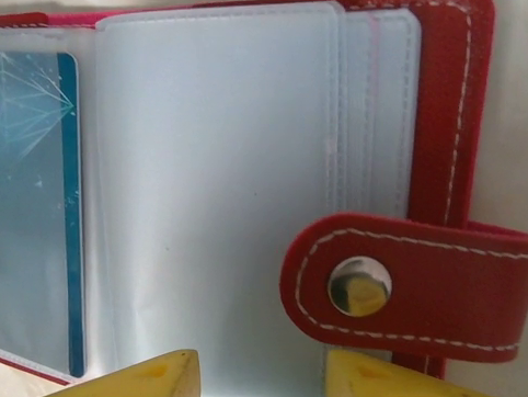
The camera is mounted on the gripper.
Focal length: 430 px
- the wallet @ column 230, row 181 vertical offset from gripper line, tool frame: Up 1.5 in.
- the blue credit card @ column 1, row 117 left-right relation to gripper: Left.
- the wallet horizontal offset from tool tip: Left 0.3 in.
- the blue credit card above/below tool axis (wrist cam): Up 1.8 in.
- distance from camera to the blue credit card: 4.4 in.
